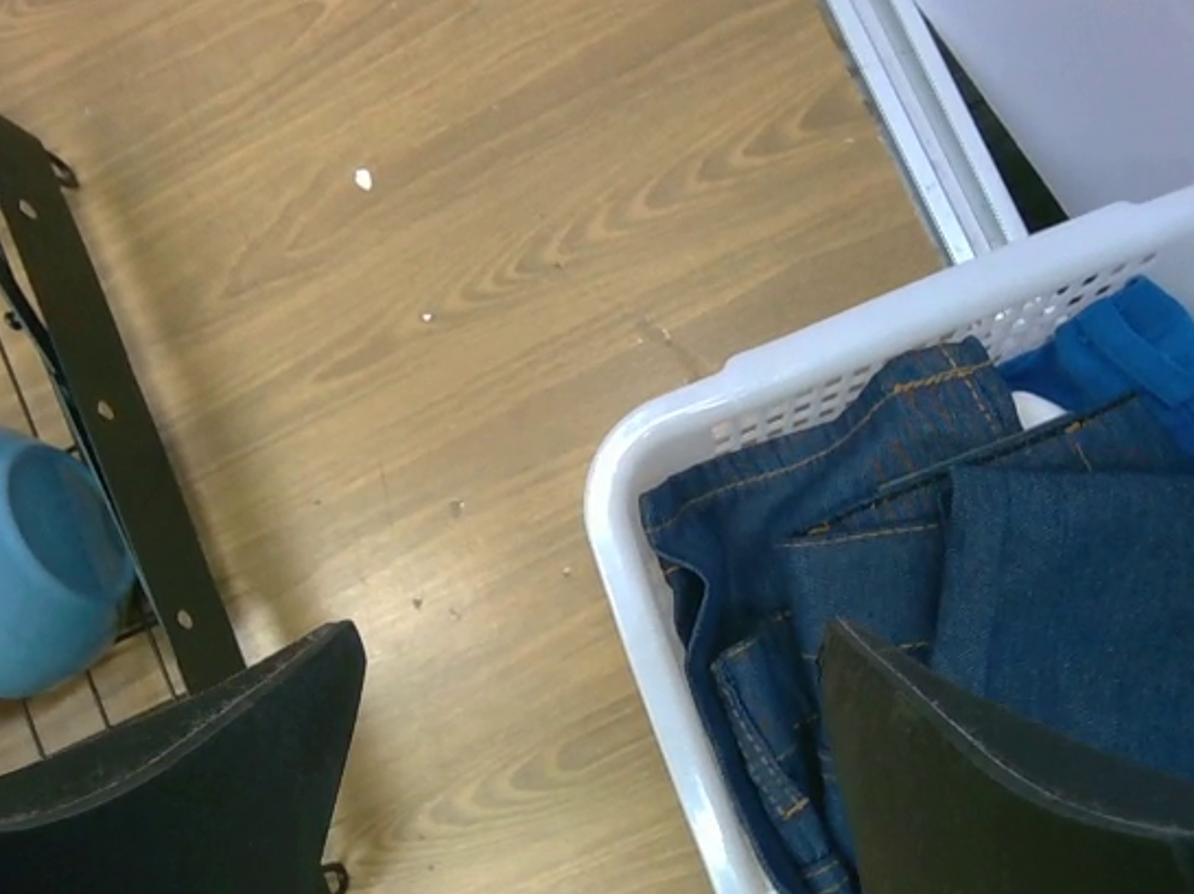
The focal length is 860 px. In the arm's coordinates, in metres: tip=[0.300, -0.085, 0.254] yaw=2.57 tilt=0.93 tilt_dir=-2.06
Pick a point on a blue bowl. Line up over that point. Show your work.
Blue bowl: at (25, 567)
Spot straight below the gripper: (647, 612)
Gap right in the image ≈ -0.231 m
Gap up in the image ≈ 0.018 m
Image right, in the arm's axes = (cos(yaw), sin(yaw)) = (cos(2.57), sin(2.57)) = (-0.841, 0.541)
Image up, in the arm's axes = (-sin(yaw), cos(yaw)) = (-0.541, -0.841)
Move = gap right * image right + gap up * image up = -0.231 * (-0.841, 0.541) + 0.018 * (-0.541, -0.841) = (0.185, -0.140) m
Target = tip + move = (0.300, -0.085) + (0.185, -0.140) = (0.485, -0.225) m
Distance to move = sqrt(0.185^2 + (-0.140)^2) = 0.232 m
Lined up before the move (within 0.02 m)? 0.232 >= 0.02, so no
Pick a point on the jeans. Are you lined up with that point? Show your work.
Jeans: at (801, 530)
Spot straight below the gripper: (647, 612)
Gap right in the image ≈ 0.052 m
Gap up in the image ≈ 0.028 m
Image right, in the arm's axes = (cos(yaw), sin(yaw)) = (cos(2.57), sin(2.57)) = (-0.841, 0.541)
Image up, in the arm's axes = (-sin(yaw), cos(yaw)) = (-0.541, -0.841)
Move = gap right * image right + gap up * image up = 0.052 * (-0.841, 0.541) + 0.028 * (-0.541, -0.841) = (-0.059, 0.005) m
Target = tip + move = (0.300, -0.085) + (-0.059, 0.005) = (0.241, -0.080) m
Distance to move = sqrt((-0.059)^2 + 0.005^2) = 0.059 m
Lined up (within 0.02 m)? 0.059 >= 0.02, so no
